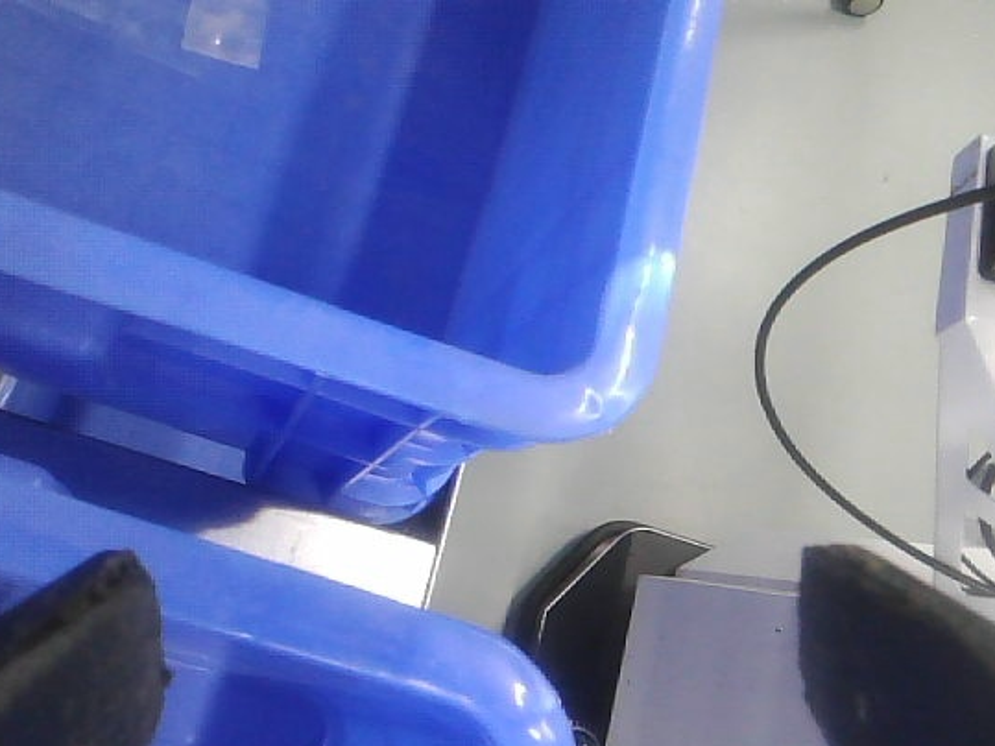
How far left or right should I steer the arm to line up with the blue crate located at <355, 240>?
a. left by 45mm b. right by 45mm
a. left by 45mm
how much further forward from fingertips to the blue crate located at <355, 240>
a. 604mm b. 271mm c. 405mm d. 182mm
b. 271mm
